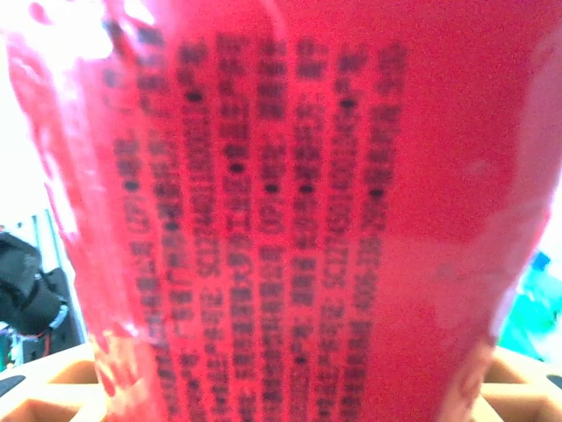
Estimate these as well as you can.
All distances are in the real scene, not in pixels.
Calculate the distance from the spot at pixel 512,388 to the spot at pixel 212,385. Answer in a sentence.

The spot at pixel 512,388 and the spot at pixel 212,385 are 50 mm apart.

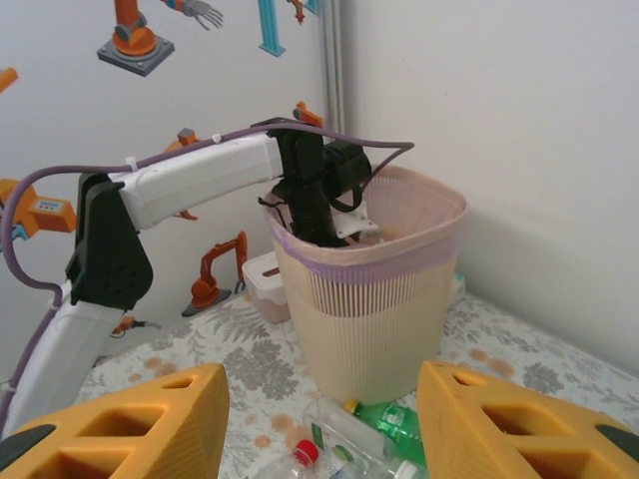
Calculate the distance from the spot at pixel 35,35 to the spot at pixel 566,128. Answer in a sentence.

The spot at pixel 35,35 and the spot at pixel 566,128 are 805 mm apart.

